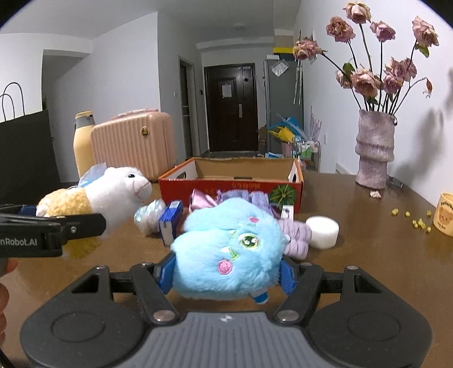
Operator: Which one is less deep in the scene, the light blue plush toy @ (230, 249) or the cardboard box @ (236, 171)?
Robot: light blue plush toy
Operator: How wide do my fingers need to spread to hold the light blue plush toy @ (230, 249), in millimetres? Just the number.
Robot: 70
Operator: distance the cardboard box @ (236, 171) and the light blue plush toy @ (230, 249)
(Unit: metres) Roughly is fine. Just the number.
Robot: 0.54
